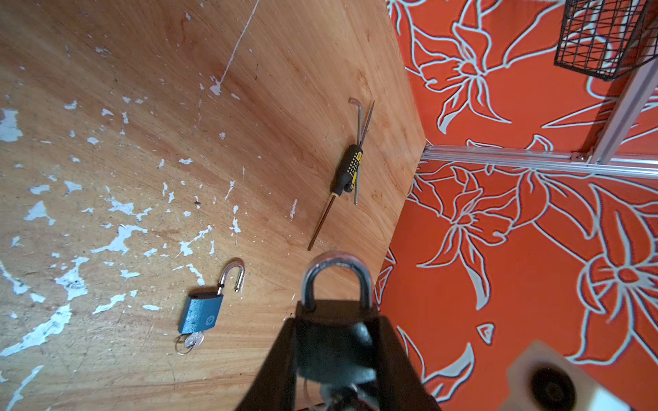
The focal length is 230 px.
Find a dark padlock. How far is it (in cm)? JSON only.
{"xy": [337, 356], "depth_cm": 8.3}
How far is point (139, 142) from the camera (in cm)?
20.0
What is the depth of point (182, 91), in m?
0.22
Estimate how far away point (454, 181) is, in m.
0.72
